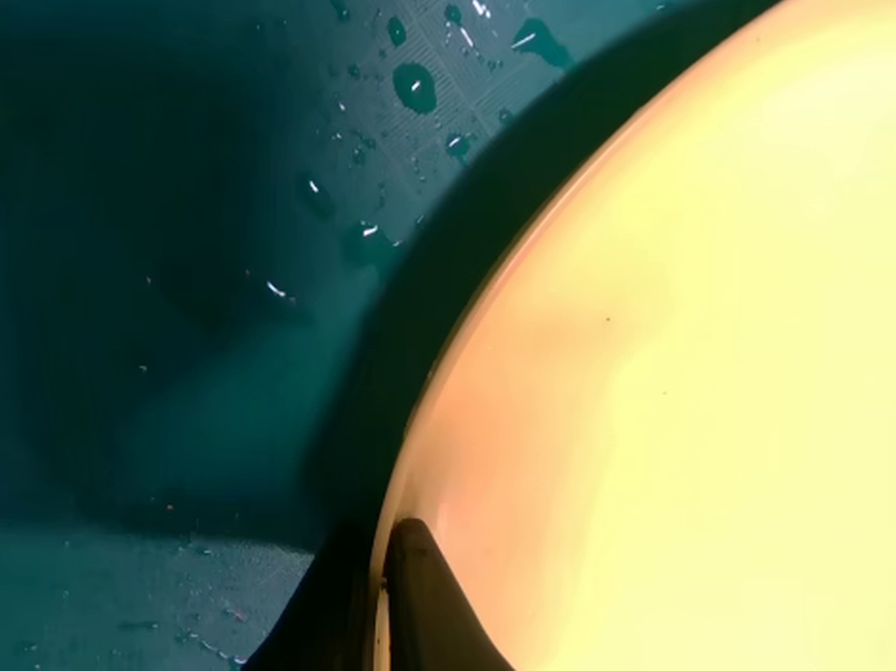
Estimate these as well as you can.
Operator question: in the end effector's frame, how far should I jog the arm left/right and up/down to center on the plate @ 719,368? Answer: right 0.058 meters / up 0.021 meters
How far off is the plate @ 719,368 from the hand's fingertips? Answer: approx 0.065 meters
